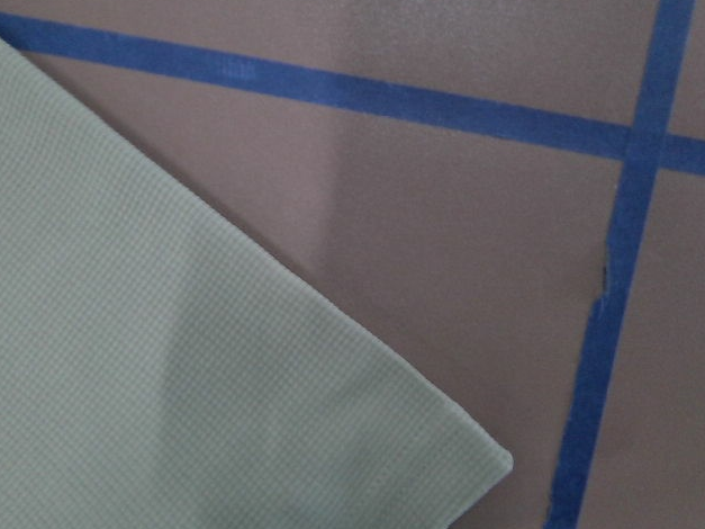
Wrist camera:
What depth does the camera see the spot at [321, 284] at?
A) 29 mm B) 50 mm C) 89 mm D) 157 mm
D)
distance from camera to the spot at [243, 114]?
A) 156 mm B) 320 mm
A)
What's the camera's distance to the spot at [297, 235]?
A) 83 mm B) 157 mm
B)
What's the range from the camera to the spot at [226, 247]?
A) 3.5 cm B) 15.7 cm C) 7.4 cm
B)
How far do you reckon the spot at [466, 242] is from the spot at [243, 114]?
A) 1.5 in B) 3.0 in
B)
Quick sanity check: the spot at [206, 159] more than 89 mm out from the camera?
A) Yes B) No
A)
